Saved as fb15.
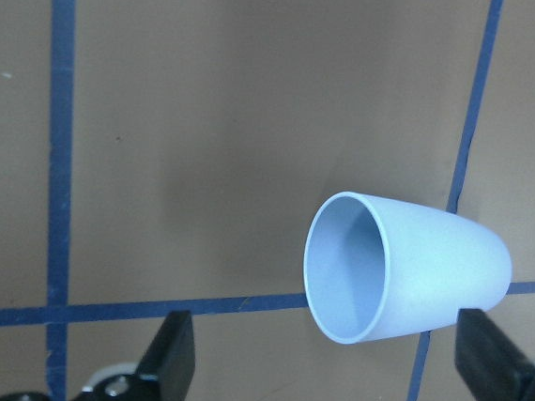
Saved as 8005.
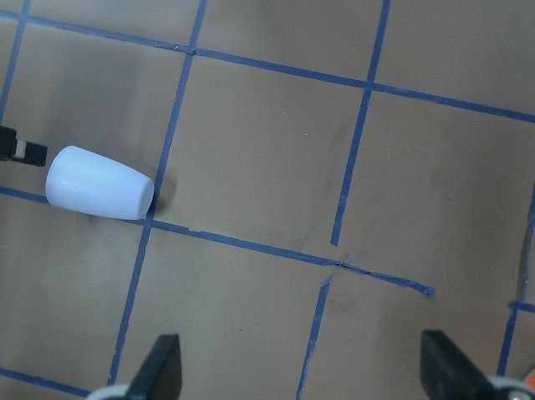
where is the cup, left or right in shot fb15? right
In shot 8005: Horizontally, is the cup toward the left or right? left
